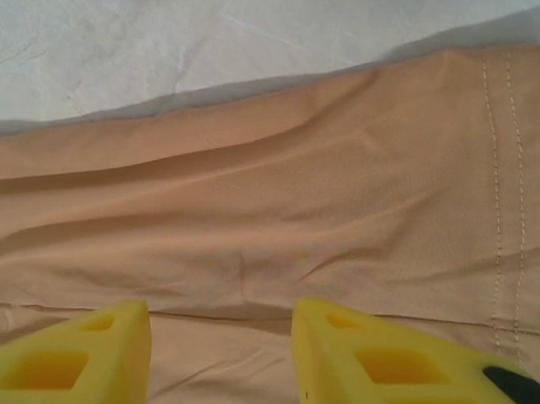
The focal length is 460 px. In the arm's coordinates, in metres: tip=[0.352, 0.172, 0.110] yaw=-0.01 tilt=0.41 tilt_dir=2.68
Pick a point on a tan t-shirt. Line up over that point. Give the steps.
Tan t-shirt: at (253, 207)
Going straight down, the gripper lands at: (309, 173)
Gap right in the picture ≈ -0.024 m
Gap up in the picture ≈ -0.017 m
Picture right, in the arm's axes = (cos(yaw), sin(yaw)) = (cos(-0.01), sin(-0.01)) = (1.000, -0.010)
Picture up, in the arm's axes = (-sin(yaw), cos(yaw)) = (0.010, 1.000)
Move = gap right × picture right + gap up × picture up = -0.024 × (1.000, -0.010) + (-0.017) × (0.010, 1.000) = (-0.024, -0.017) m
New position = tip + move = (0.352, 0.172) + (-0.024, -0.017) = (0.328, 0.155) m
Distance to move = √((-0.024)² + (-0.017)²) = 0.029 m
Lined up to begin with (within 0.02 m)? 0.029 ≥ 0.02, so no
